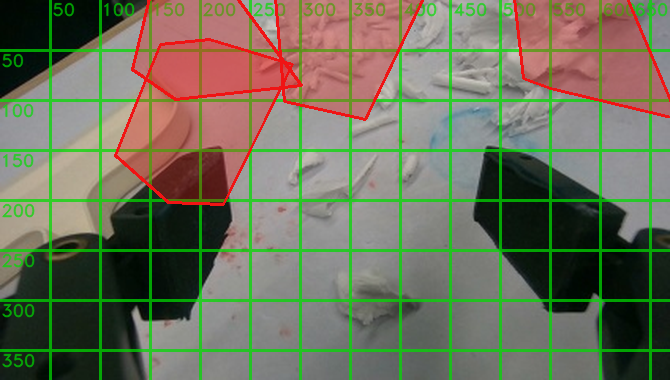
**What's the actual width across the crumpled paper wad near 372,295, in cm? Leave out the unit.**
2

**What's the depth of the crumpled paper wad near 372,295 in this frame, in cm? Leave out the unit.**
13

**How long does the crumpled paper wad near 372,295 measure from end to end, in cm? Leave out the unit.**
3

